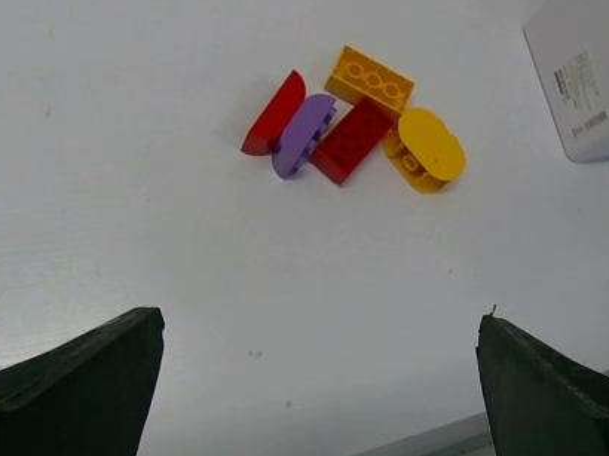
which is nearer, the spot at x=508, y=73 or the spot at x=297, y=352
(A) the spot at x=297, y=352
(B) the spot at x=508, y=73
Answer:
A
Find the depth of the spot at x=400, y=285.
(A) 11.0 inches
(B) 17.0 inches
(C) 26.4 inches
(D) 40.9 inches
Answer:
B
What's the straight distance from the spot at x=329, y=0 over to the spot at x=400, y=285?
(A) 15.1 inches
(B) 23.7 inches
(C) 9.6 inches
Answer:
C
